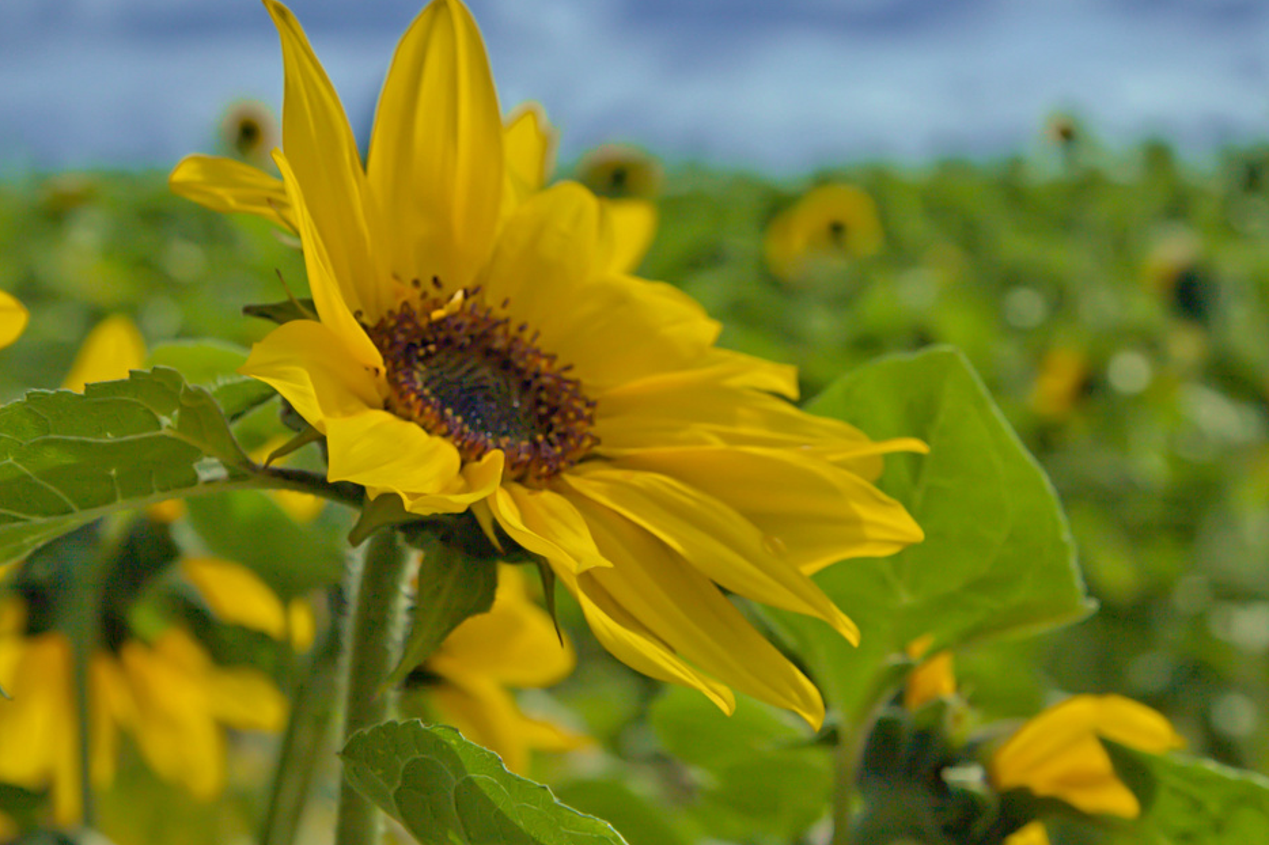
[INFO] the sunflower center disc seen at (483,383) camera distance: 444 millimetres.
[INFO] the flower head in profile seen at (550,379) camera depth: 452 millimetres.
[INFO] depth at the surface at (582,344): 454 millimetres.
[INFO] direct distance the flower head in profile seen at (550,379)–the surface at (582,344): 8 millimetres.
[INFO] measured distance the sunflower center disc seen at (483,383) to the surface at (670,541): 46 millimetres.
[INFO] the surface at (670,541) depth value: 420 millimetres.
[INFO] further back: the surface at (21,735) or the surface at (878,762): The surface at (21,735).
